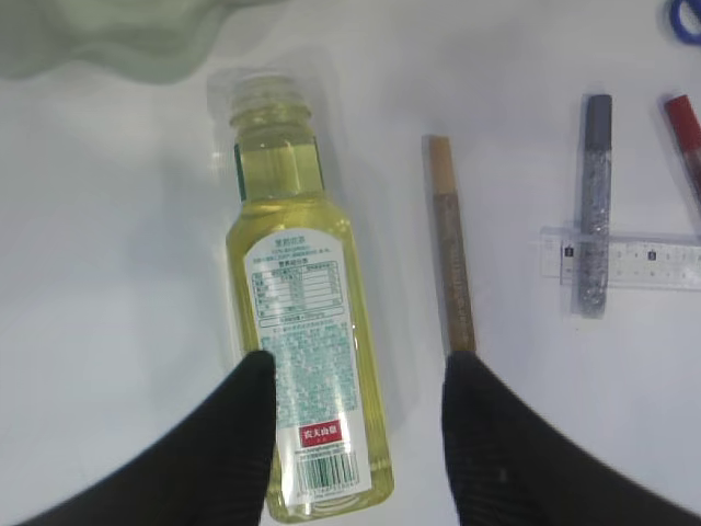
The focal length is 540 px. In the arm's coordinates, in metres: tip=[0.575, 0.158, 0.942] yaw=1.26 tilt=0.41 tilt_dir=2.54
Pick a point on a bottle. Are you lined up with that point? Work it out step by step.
Bottle: at (299, 318)
Where the gripper would land: (323, 325)
Gap right in the image ≈ -0.010 m
Gap up in the image ≈ 0.003 m
Image right, in the arm's axes = (cos(yaw), sin(yaw)) = (cos(1.26), sin(1.26)) = (0.306, 0.952)
Image up, in the arm's axes = (-sin(yaw), cos(yaw)) = (-0.952, 0.306)
Move = gap right × image right + gap up × image up = -0.010 × (0.306, 0.952) + 0.003 × (-0.952, 0.306) = (-0.006, -0.009) m
New position = tip + move = (0.575, 0.158) + (-0.006, -0.009) = (0.569, 0.149) m
Length of the move = √((-0.006)² + (-0.009)²) = 0.011 m
Lined up (within 0.02 m)? 0.011 < 0.02, so yes
